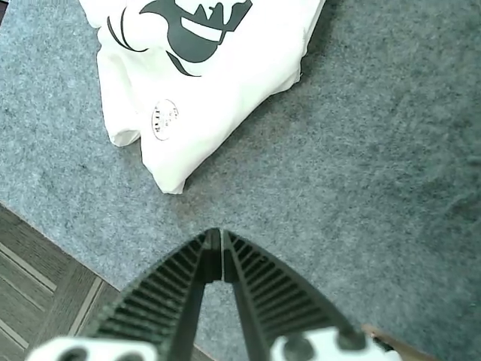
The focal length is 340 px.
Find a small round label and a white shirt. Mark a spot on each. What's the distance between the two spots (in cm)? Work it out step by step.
Small round label: at (166, 113), depth ≈ 21.5 cm
White shirt: at (188, 67), depth ≈ 21.1 cm
Difference in the image plane ≈ 3.1 cm
Depth difference = 21.5 - 21.1 = 0.4 cm
Distance = √(difference in the image plane² + depth difference²) = √(3.1² + 0.4²) = 3.1 cm
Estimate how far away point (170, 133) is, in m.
0.212
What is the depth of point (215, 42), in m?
0.206
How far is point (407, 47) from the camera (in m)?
0.209
